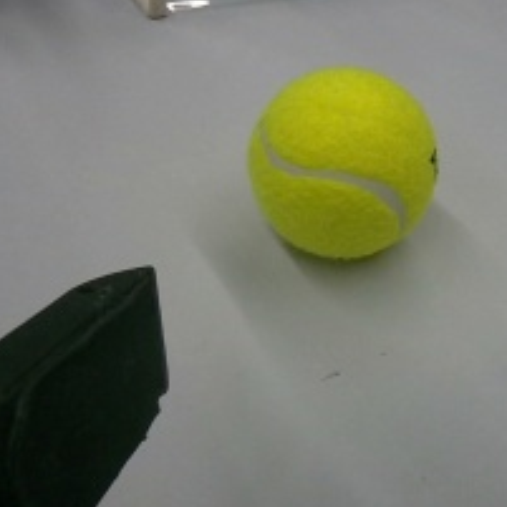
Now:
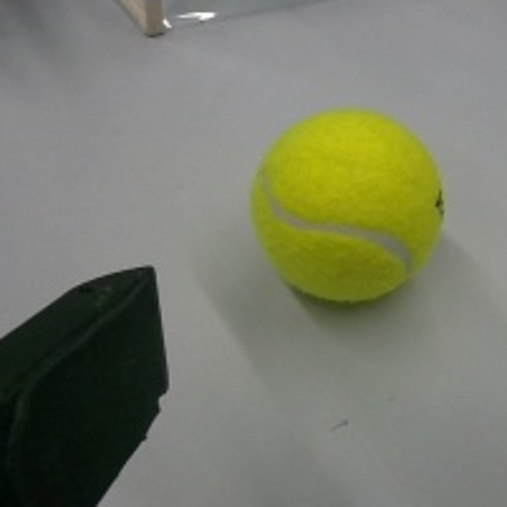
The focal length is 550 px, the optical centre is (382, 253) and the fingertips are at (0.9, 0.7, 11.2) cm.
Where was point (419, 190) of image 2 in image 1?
[414, 142]
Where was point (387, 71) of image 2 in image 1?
[384, 58]
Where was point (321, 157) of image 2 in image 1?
[319, 106]
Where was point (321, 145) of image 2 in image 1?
[319, 94]
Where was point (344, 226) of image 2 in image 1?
[340, 172]
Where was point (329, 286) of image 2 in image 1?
[324, 236]
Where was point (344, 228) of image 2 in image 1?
[339, 174]
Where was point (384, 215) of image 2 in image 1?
[379, 164]
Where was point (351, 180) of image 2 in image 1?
[348, 128]
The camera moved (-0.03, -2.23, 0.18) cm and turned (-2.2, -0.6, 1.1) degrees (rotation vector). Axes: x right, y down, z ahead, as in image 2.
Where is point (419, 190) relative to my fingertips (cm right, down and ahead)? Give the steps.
Match in image 1: (414, 142)
Lens distortion: small
Without the rotation = (414, 142) rotated by (2.2, 0.6, -1.1) degrees = (418, 119)
Shift in y = 119 − 190 = -71 px
Pixels from centre = 119 − 253 = -134 px
Depth = (focal length × move down − pixels from centre × move ahead) / shift = (550 × (-2.23) − (-134) × 0.18) / (-71) = (-1226.5 − (-24.12)) / (-71) = -1202.38 / (-71) = 16.9 cm
Right of the camera = (x − centre x) × depth / focal length = (419 − 382) × 16.9 / 550 = 1.1 cm
Down from the camera = (y − centre y) × depth / focal length = (190 − 253) × 16.9 / 550 = -1.9 cm
Offset = (right, down, depth) − fingertips = (1.1, -1.9, 16.9) − (0.9, 0.7, 11.2) = (0.2, -2.6, 5.7) cm
Between the fingers? no
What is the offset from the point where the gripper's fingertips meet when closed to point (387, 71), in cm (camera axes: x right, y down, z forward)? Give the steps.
Match in image 1: (384, 58)
Lens distortion: small
Without the rotation = (384, 58) rotated by (2.2, 0.6, -1.1) degrees = (386, 34)
Shift in y = 34 − 71 = -37 px
Pixels from centre = 34 − 253 = -219 px
Depth = (focal length × move down − pixels from centre × move ahead) / shift = (550 × (-2.23) − (-219) × 0.18) / (-37) = (-1226.5 − (-39.42)) / (-37) = -1187.08 / (-37) = 32.1 cm
Right of the camera = (x − centre x) × depth / focal length = (387 − 382) × 32.1 / 550 = 0.3 cm
Down from the camera = (y − centre y) × depth / focal length = (71 − 253) × 32.1 / 550 = -10.6 cm
Offset = (right, down, depth) − fingertips = (0.3, -10.6, 32.1) − (0.9, 0.7, 11.2) = (-0.6, -11.3, 20.9) cm
Between the fingers? no
